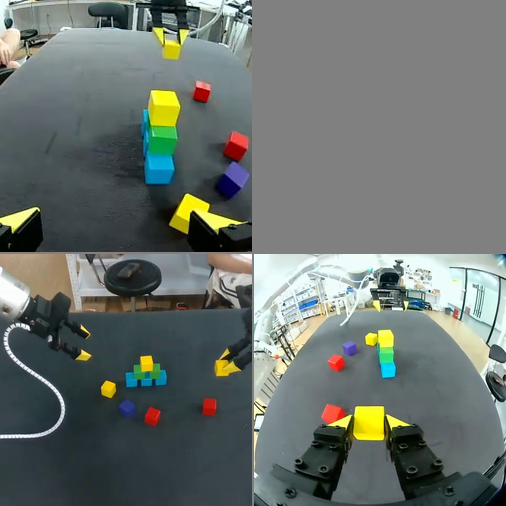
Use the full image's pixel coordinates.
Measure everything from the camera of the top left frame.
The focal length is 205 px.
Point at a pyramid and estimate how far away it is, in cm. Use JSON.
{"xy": [160, 137], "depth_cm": 22.4}
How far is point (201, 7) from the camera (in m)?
1.99
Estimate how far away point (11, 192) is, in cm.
22.9
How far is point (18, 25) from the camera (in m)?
2.54
